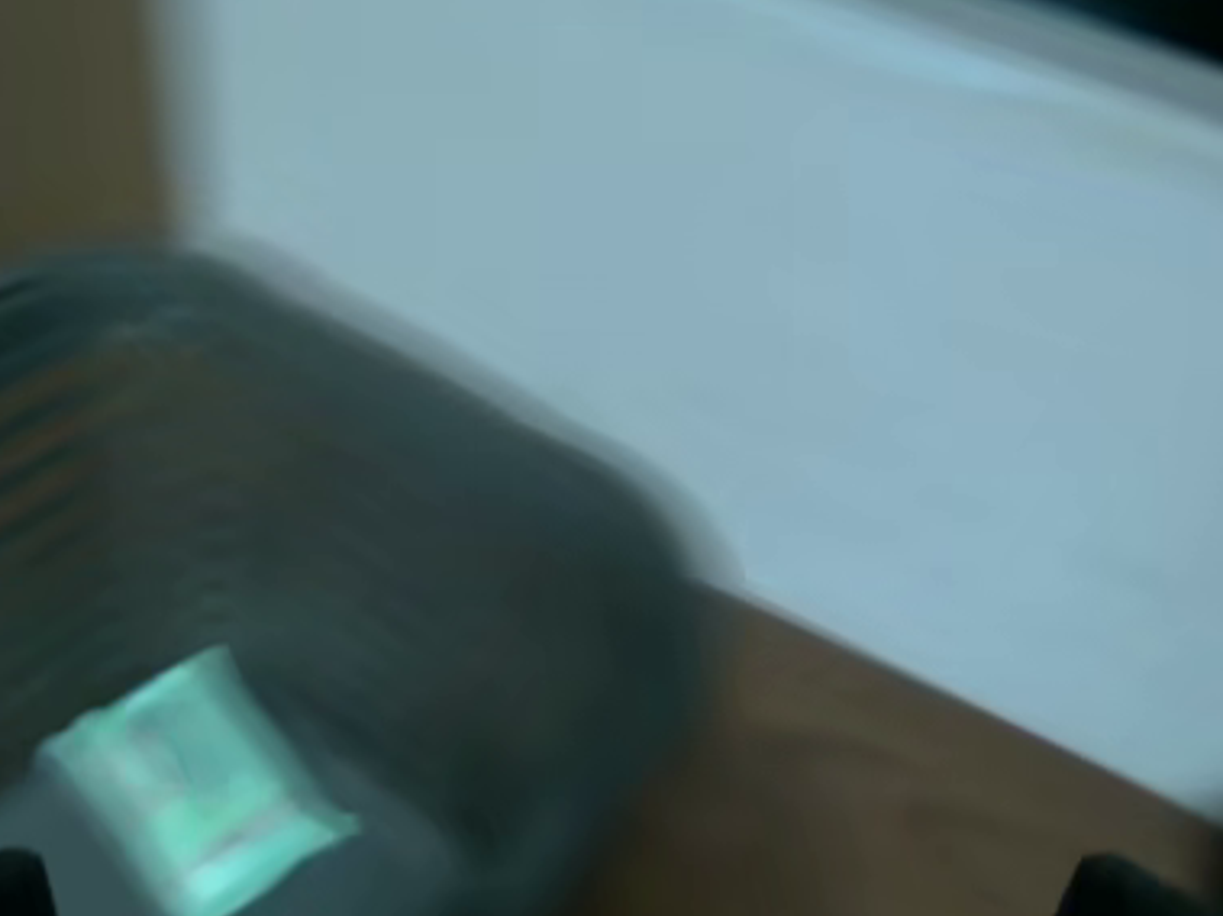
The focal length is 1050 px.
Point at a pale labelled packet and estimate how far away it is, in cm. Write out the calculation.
Location: (182, 801)
Edges: (116, 844), (278, 737)
Size in the image = sqrt((278 - 116)^2 + (844 - 737)^2) = 194 px
Actual size ≈ 8.8 cm
Distance = focal length * actual size / size in the image = 1050 * 8.8 / 194 = 47.6 cm
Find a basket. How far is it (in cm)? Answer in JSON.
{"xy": [411, 604], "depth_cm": 44.7}
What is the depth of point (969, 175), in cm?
48.1
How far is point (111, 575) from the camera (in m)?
0.483
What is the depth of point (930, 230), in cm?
50.6
